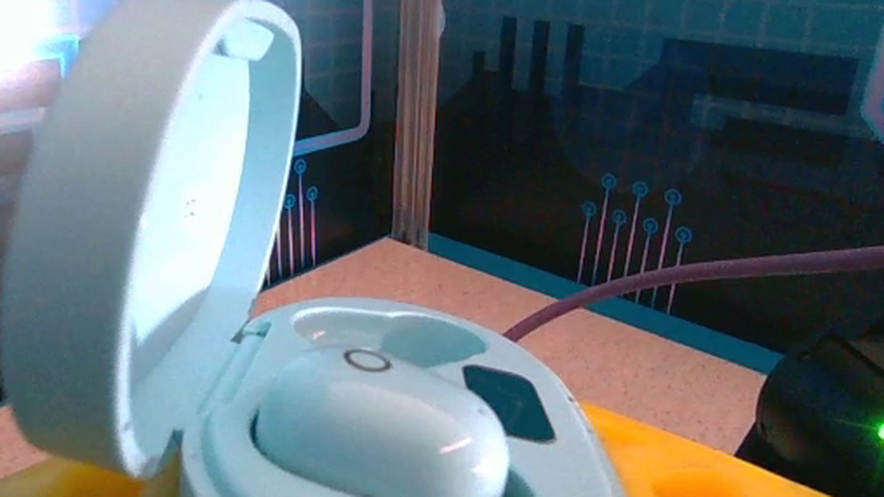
**Question:** To shrink the gap between the earbud located at column 362, row 423 and the lid, which way in the picture should the earbud located at column 362, row 423 be slid, left or right?
**Answer:** left

**Question:** To slide the earbud located at column 362, row 423 away from the lid, which way should I push it, right or left, from the camera's view?
**Answer:** right

